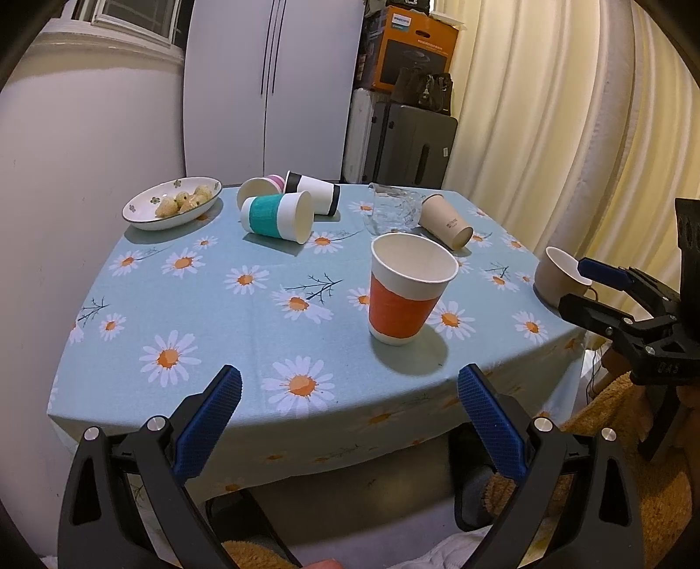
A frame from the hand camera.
Q: How far is the orange-sleeved paper cup seen at [404, 289] away from the spot at [283, 347], in cm?
A: 12.2 centimeters
Q: Please report the distance between the lens and the daisy tablecloth seen at [218, 314]. Measure in cm.
A: 26.0 centimeters
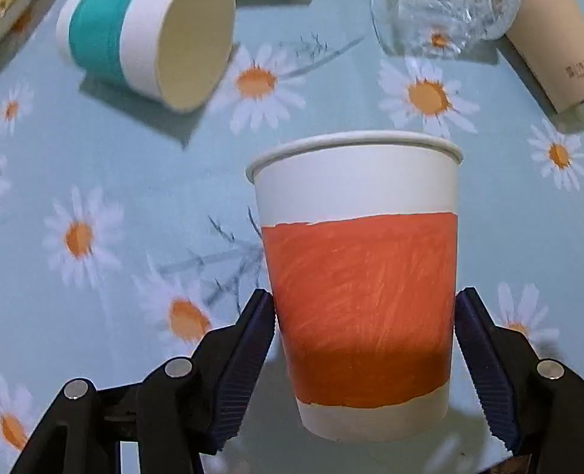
Q: How far is the daisy tablecloth seen at [64, 162] away from the spot at [498, 297], in cm?
A: 26.2 centimeters
Q: Please report the distance between the lens and the daisy tablecloth seen at [64, 162]. Measure in cm.
A: 18.9 centimeters
